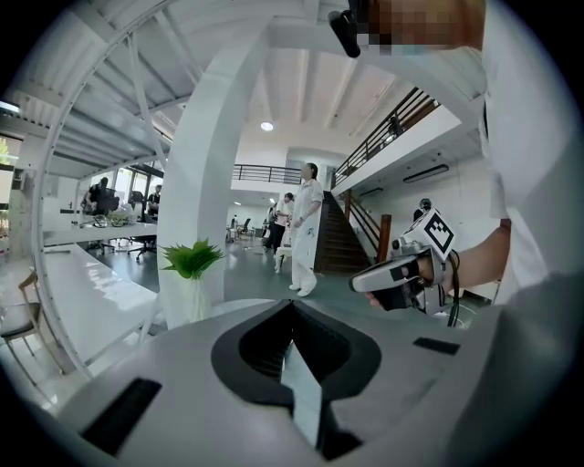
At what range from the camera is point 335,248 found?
313.5cm

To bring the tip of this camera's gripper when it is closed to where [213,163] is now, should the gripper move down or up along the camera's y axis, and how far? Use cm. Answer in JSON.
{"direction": "up", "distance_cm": 33.4}

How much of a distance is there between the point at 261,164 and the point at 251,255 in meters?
4.317

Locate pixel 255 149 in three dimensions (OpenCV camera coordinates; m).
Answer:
(-1.614, -3.721, 5.445)

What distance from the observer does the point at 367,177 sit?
130.92 inches

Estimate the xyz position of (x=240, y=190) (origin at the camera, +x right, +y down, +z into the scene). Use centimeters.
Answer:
(-227.5, -191.5, 578.4)

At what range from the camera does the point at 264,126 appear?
193.40 inches

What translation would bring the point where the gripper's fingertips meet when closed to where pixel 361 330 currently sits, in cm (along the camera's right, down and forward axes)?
(2.8, -0.3, -5.3)

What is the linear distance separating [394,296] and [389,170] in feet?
11.938

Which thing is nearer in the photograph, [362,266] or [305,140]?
[362,266]

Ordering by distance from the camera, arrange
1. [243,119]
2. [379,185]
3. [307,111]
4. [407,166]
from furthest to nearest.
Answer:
[307,111], [379,185], [407,166], [243,119]

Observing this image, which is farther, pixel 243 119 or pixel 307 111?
pixel 307 111

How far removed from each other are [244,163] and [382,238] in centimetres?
593.8

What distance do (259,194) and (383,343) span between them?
6224 millimetres

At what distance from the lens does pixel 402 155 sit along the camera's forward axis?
78.90 inches

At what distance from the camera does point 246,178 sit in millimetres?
5726

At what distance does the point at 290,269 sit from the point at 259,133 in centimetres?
596.5

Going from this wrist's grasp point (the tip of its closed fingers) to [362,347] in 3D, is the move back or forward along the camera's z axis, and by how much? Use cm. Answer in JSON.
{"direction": "back", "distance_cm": 6.6}

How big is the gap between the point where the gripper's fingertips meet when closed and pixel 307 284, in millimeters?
1686

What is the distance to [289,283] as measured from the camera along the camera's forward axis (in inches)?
80.13

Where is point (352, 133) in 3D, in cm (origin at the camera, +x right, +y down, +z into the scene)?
(276.3, -451.8, 515.5)

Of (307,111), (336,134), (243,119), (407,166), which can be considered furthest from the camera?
(336,134)

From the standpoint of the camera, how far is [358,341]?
0.049m

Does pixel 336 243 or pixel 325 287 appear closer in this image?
pixel 325 287

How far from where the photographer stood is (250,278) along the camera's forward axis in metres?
2.023

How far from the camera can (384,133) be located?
2.720 metres

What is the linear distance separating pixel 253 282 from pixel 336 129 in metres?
6.914
